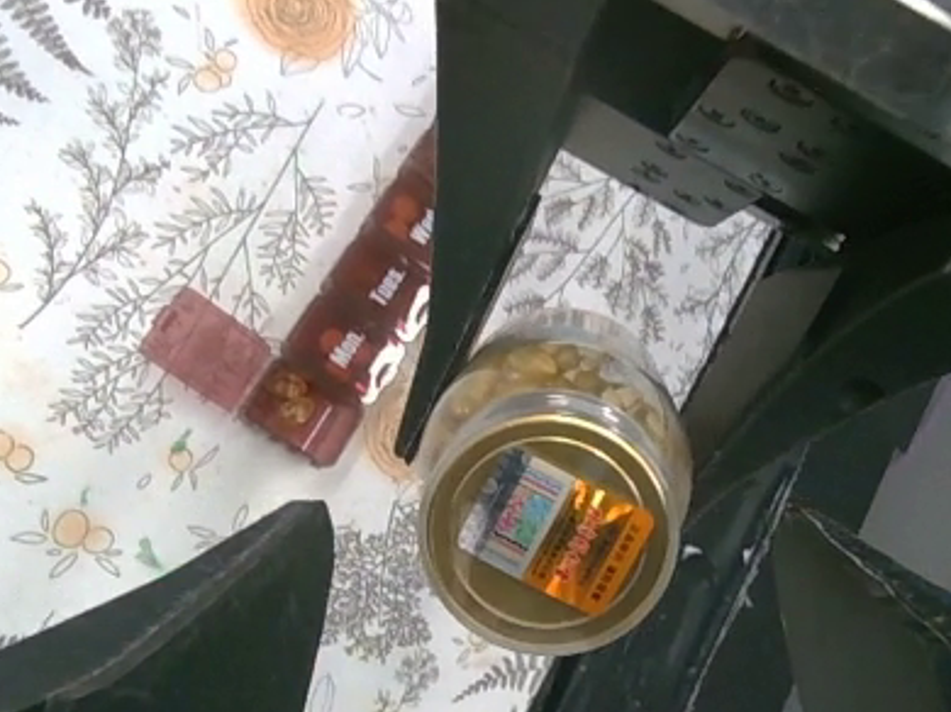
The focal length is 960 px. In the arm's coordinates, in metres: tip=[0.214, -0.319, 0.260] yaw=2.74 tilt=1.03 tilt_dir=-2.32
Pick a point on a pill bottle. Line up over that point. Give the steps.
Pill bottle: at (557, 469)
Going straight down, the gripper lands at: (539, 525)
Gap right in the picture ≈ 0.001 m
Gap up in the picture ≈ 0.008 m
Picture right, in the arm's axes = (cos(yaw), sin(yaw)) = (cos(2.74), sin(2.74)) = (-0.920, 0.391)
Picture up, in the arm's axes = (-sin(yaw), cos(yaw)) = (-0.391, -0.920)
Move = gap right * picture right + gap up * picture up = 0.001 * (-0.920, 0.391) + 0.008 * (-0.391, -0.920) = (-0.004, -0.007) m
New position = tip + move = (0.214, -0.319) + (-0.004, -0.007) = (0.210, -0.326) m
Distance to move = sqrt((-0.004)^2 + (-0.007)^2) = 0.008 m
Lined up before moving (within 0.02 m)? 0.008 < 0.02, so yes
